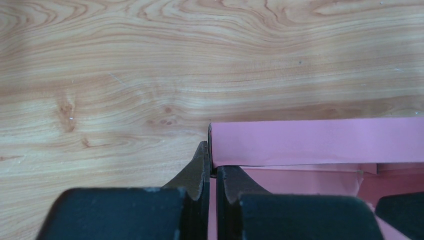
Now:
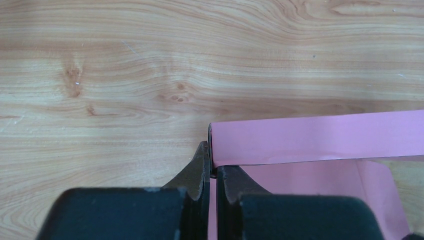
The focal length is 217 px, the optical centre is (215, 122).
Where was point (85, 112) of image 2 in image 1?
[80, 145]
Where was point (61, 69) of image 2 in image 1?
[56, 106]
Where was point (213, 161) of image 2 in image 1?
on the gripper
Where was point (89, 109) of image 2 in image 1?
[84, 142]
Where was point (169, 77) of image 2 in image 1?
[156, 102]
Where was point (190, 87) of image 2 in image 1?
[177, 110]
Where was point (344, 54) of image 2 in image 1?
[332, 56]
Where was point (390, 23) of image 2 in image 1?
[379, 17]
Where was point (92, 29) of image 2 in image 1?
[80, 65]
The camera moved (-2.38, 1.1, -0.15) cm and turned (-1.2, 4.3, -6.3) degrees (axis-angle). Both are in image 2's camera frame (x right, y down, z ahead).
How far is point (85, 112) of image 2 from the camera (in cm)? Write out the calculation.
Match in image 1: (80, 145)
Lens distortion: small
With the camera's turn undone = (80, 145) rotated by (1.2, -4.3, 6.3) degrees = (55, 125)
Parallax in x = 55 - 85 = -30 px
Pixels from centre = 55 - 215 = -160 px
Depth = (focal length * move right - pixels from centre * move ahead) / parallax = (217 * (-2.38) - (-160) * (-0.15)) / (-30) = (-516.46 - 24) / (-30) = -540.46 / (-30) = 18.0 cm
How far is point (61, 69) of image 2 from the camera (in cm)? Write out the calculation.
Match in image 1: (56, 106)
Lens distortion: small
With the camera's turn undone = (56, 106) rotated by (1.2, -4.3, 6.3) degrees = (32, 81)
Parallax in x = 32 - 61 = -29 px
Pixels from centre = 32 - 215 = -183 px
Depth = (focal length * move right - pixels from centre * move ahead) / parallax = (217 * (-2.38) - (-183) * (-0.15)) / (-29) = (-516.46 - 27.45) / (-29) = -543.91 / (-29) = 18.8 cm
